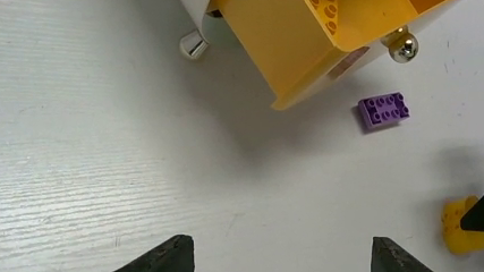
**Question:** Which answer, left or right, is the true side of the gripper where the purple brick at (381,111) sits in the camera view?
**Answer:** Right

**Question:** In a right-to-left scan of the image, is the lego at (459,241) met after or before the midpoint?
**Answer:** Before

**Question:** Pushing a blind up over this picture from the bottom, which disappears first: the purple brick at (381,111) or the lego at (459,241)?
**Answer:** The lego

**Question:** Suppose someone mistakenly exchanged the positions of the purple brick at (381,111) and the lego at (459,241). Would the lego at (459,241) end up on the left or right of the purple brick at (381,111) from this camera's view?
**Answer:** Left

